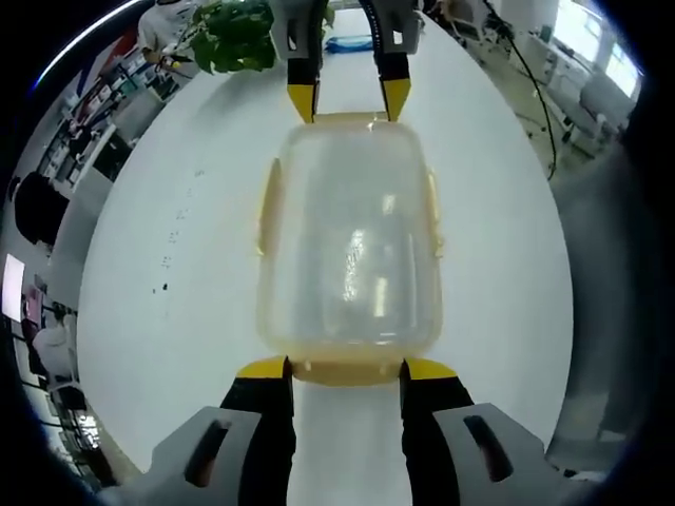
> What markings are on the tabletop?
Small dark specks and marks.
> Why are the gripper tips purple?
They're yellow, not purple.
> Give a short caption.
Grippers at a clear plastic container
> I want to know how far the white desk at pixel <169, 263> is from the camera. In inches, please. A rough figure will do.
11
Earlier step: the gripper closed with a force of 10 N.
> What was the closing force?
10 N
